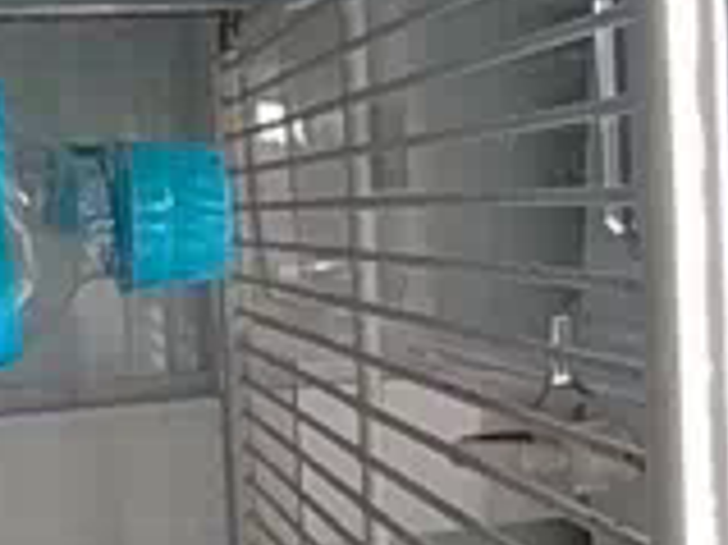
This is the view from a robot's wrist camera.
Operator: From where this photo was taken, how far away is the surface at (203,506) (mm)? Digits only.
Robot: 494
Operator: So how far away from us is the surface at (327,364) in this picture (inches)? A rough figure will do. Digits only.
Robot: 15
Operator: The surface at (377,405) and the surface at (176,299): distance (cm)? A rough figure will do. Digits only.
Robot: 19
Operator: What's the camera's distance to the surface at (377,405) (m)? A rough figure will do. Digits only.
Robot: 0.34
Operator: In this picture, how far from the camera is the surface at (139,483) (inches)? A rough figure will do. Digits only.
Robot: 19
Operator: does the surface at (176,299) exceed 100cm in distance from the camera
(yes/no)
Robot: No.
